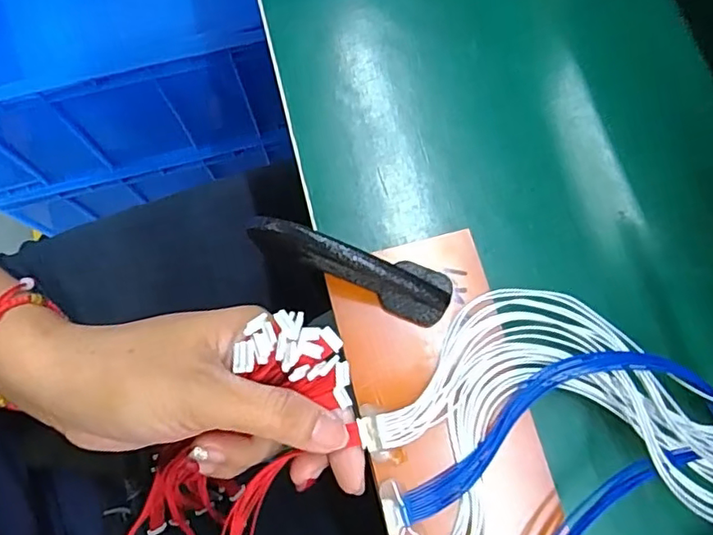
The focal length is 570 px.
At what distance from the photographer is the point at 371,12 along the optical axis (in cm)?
31.1

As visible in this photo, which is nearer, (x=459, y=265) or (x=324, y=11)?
(x=459, y=265)

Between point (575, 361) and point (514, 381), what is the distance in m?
0.027

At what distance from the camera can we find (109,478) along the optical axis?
34.4 centimetres

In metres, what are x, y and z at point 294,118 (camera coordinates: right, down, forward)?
(-0.032, -0.077, 0.298)

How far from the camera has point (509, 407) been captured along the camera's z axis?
0.818 ft

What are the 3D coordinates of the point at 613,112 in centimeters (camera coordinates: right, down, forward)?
(13.7, -8.3, 30.5)

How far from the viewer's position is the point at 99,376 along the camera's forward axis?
0.743 feet

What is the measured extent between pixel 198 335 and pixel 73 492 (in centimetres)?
15.4

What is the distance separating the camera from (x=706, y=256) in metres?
0.278

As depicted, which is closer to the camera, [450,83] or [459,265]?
[459,265]

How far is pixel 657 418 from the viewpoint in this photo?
23.9 cm

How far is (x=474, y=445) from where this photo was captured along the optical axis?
0.246 metres

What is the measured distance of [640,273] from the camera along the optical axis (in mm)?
279

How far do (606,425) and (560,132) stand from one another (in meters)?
0.148

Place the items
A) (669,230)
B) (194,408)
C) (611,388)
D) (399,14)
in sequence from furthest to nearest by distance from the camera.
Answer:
1. (399,14)
2. (669,230)
3. (611,388)
4. (194,408)

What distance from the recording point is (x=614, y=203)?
288 millimetres

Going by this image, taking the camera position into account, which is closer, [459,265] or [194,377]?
[194,377]

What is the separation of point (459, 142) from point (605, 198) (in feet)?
0.257

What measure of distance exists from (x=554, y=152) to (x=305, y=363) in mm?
168

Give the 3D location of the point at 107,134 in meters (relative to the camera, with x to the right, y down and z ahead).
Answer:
(-0.354, -0.188, 0.814)

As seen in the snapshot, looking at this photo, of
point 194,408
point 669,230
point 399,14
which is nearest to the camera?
point 194,408

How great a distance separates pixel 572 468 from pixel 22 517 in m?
0.260
